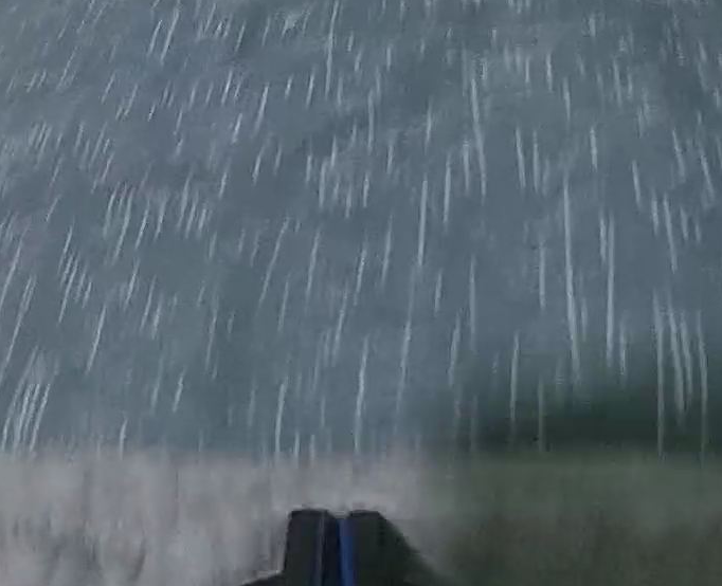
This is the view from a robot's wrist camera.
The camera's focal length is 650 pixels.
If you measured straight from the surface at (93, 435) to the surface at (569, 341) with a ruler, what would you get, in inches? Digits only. 4.3
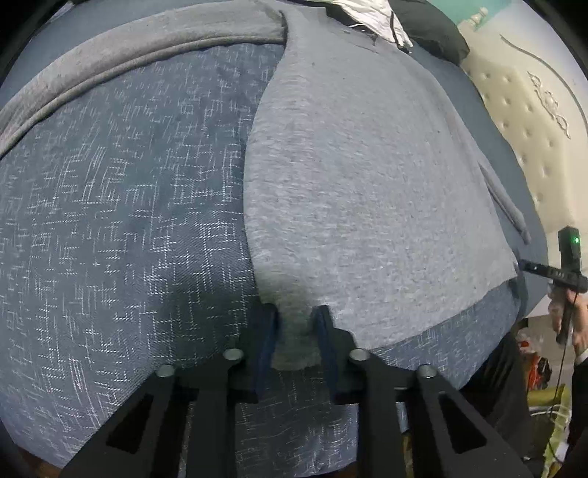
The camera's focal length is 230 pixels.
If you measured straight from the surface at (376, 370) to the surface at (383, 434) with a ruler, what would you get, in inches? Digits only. 1.1
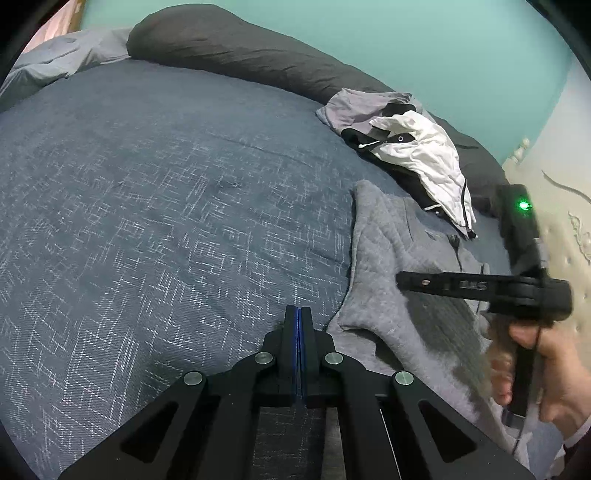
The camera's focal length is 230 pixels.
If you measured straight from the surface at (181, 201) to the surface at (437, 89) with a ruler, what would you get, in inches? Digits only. 42.3
